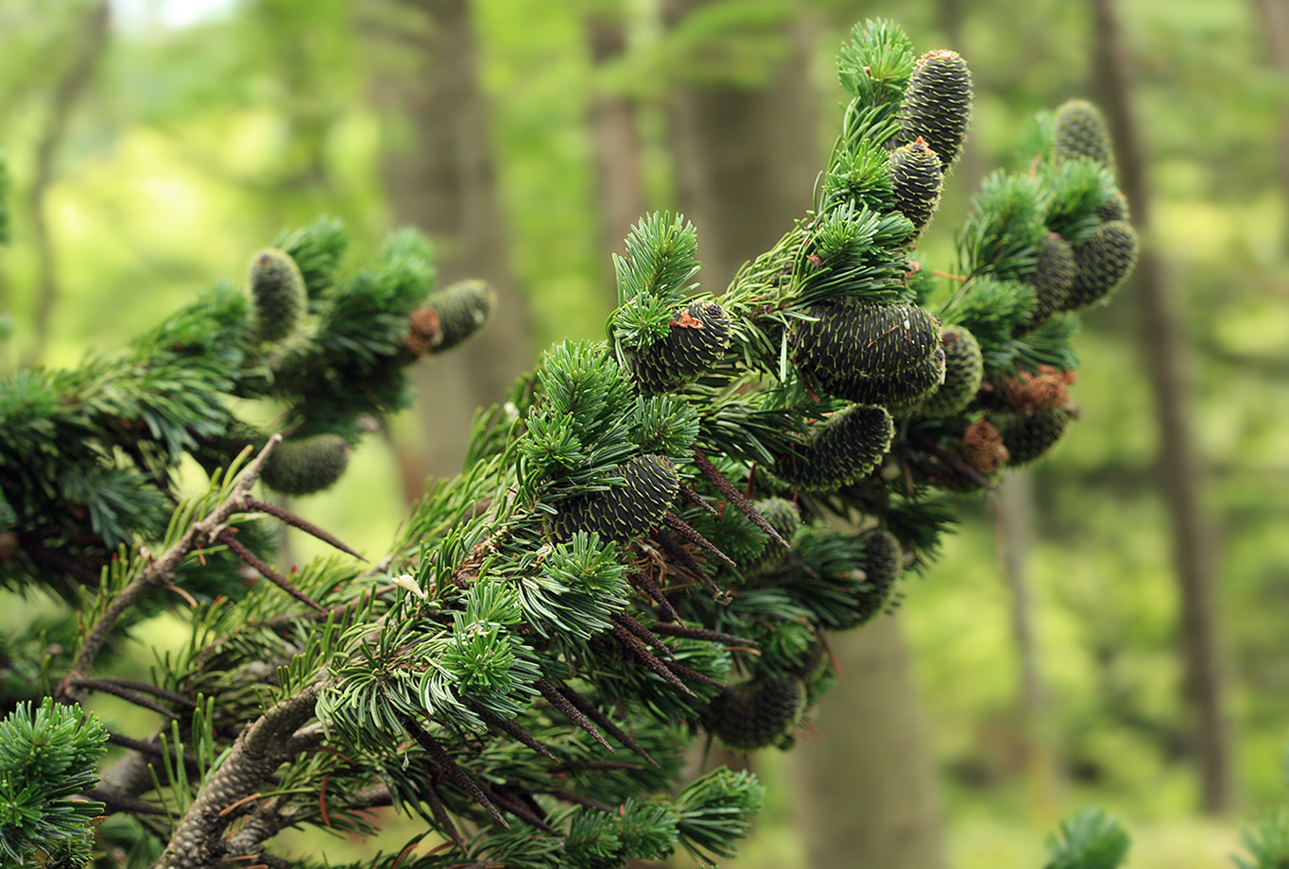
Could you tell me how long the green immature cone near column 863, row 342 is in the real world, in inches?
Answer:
I make the green immature cone near column 863, row 342 about 2.3 in.
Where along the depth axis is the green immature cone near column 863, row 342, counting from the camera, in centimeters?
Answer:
Looks like 52.5 cm.
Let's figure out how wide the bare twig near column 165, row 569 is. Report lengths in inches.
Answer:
It measures about 0.4 in.
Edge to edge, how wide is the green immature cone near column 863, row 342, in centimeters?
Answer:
About 3.7 cm, judging by the image.
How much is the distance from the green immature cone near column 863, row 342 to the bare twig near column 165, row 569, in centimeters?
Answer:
That's roughly 32.2 cm.
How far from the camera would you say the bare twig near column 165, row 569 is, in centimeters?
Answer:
I'd say 60.3 cm.
